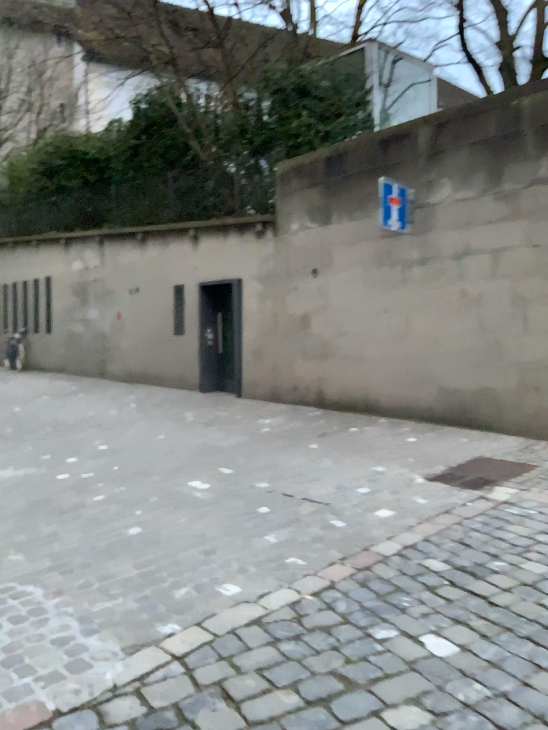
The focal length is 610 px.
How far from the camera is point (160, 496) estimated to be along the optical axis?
172 inches

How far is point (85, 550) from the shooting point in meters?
3.40

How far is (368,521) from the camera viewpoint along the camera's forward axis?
3.74 meters

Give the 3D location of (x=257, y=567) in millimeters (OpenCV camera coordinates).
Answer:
(-82, 1079, 3111)

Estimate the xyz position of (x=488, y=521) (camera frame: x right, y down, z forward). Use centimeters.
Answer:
(131, 100, 368)

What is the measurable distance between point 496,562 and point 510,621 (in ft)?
2.03

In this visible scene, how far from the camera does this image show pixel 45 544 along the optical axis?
351 centimetres

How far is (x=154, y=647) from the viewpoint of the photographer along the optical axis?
2.40 metres

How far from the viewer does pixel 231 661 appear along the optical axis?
90.1 inches

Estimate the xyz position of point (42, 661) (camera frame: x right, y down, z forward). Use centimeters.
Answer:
(-88, 116, 232)

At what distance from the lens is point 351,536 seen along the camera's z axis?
3.52 m

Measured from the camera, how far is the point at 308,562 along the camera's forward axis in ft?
10.4

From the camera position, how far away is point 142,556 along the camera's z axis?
3.29 meters

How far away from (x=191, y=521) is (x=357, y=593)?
1318 millimetres

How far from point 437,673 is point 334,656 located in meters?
0.38
